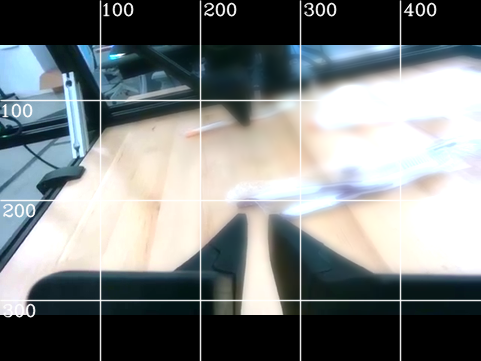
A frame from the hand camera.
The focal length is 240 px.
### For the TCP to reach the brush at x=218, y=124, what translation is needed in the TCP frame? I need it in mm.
45 left / 4 up / 311 forward

